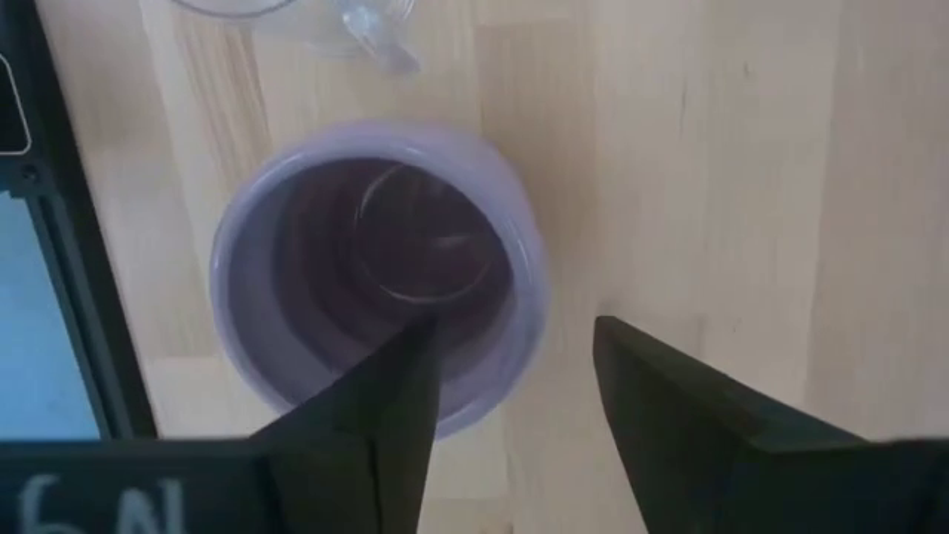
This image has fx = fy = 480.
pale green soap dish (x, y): can't see any pale green soap dish
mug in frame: yep
